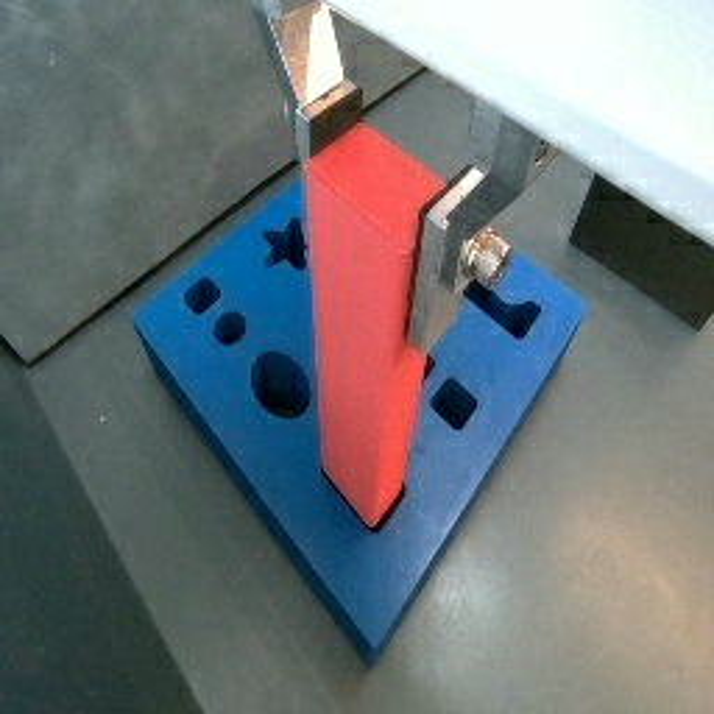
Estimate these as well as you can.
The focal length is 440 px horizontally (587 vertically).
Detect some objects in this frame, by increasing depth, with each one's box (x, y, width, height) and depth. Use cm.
blue shape sorter board: [134, 181, 449, 483], 31.4 cm
black block: [572, 176, 142, 153], 35.0 cm

